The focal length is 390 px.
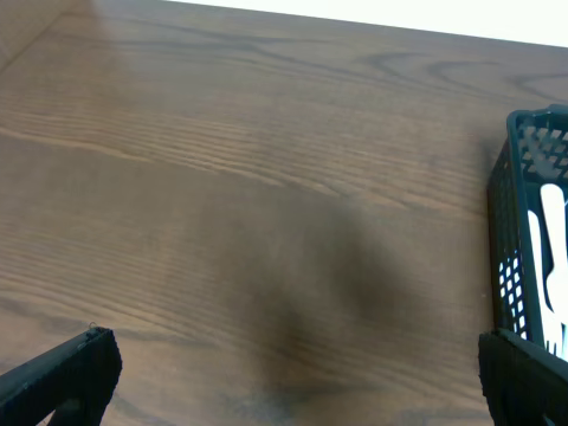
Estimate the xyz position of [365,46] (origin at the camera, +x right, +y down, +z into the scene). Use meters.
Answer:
(0.121, -0.247, 0.567)

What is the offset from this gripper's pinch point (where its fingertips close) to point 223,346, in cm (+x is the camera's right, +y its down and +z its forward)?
(-5.3, 8.0, 23.5)

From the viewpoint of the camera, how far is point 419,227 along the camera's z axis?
1.276ft

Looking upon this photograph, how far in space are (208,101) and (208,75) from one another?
0.057m

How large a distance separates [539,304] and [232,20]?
58.2 centimetres

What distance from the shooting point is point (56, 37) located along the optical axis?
608 millimetres

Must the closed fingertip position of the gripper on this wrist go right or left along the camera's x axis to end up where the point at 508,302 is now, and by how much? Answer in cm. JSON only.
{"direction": "right", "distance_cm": 18.0}

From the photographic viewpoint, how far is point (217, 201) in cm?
41.6

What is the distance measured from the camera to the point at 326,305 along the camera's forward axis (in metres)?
0.346

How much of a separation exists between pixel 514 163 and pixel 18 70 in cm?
65.4

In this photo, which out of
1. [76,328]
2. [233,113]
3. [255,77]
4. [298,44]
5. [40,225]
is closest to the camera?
[76,328]

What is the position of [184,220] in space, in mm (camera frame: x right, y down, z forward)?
(-104, 8, 403)

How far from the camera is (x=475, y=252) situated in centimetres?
37.1

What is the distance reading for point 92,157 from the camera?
0.458 metres

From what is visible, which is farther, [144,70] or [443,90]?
[144,70]

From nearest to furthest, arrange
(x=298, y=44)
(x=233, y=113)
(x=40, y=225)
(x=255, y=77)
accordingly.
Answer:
(x=40, y=225), (x=233, y=113), (x=255, y=77), (x=298, y=44)

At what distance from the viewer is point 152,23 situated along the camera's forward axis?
2.043 ft

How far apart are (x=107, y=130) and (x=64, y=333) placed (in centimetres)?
25.5

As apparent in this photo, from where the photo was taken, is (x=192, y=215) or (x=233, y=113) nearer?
(x=192, y=215)

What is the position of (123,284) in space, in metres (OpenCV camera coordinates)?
(-0.151, 0.067, 0.365)

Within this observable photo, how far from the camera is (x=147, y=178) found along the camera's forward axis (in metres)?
0.438

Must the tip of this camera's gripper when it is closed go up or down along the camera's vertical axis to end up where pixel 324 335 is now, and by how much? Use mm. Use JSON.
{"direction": "down", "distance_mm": 72}

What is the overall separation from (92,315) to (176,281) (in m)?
0.079

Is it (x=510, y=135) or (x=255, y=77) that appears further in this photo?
(x=255, y=77)

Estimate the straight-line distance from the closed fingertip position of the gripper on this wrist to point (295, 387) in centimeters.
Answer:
23.9

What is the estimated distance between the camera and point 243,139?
1.537 ft

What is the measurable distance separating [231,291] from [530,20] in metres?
0.555
